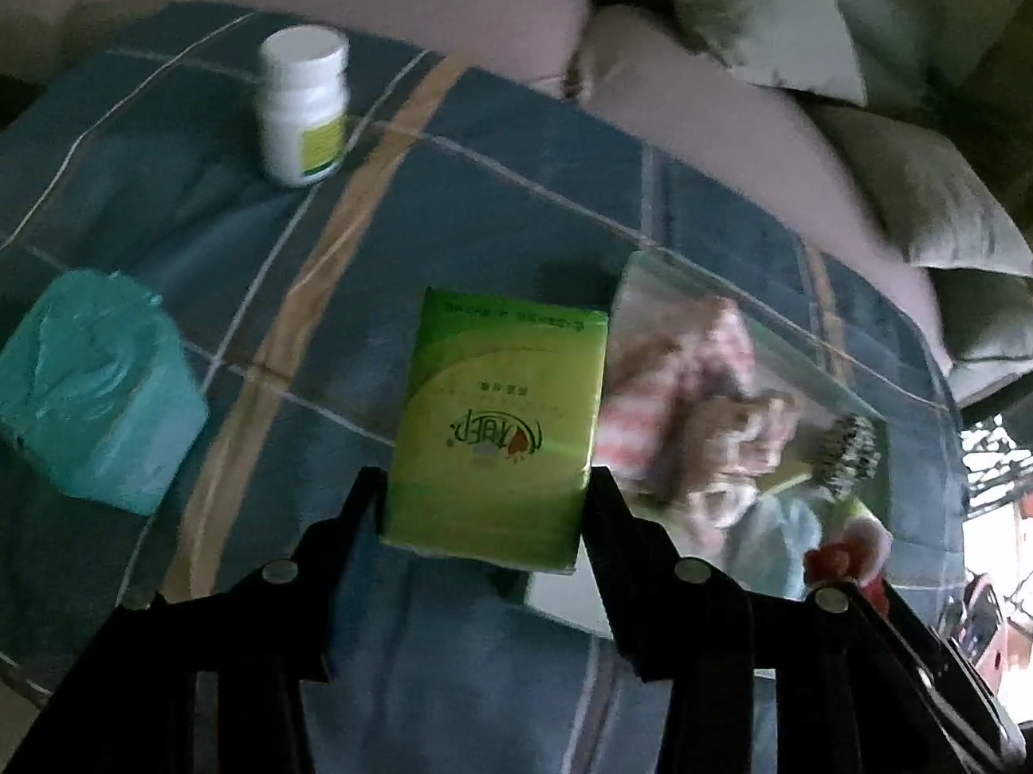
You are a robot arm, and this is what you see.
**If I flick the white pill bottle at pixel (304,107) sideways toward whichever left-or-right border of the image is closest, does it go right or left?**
Left.

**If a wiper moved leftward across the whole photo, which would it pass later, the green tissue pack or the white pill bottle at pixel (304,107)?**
The white pill bottle.

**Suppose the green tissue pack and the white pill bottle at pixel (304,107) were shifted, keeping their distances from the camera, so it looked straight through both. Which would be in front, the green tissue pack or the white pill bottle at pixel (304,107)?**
The green tissue pack.

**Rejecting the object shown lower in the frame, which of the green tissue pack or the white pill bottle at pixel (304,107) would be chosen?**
The white pill bottle.

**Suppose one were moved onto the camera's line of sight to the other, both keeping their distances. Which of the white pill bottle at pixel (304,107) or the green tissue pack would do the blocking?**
The green tissue pack.

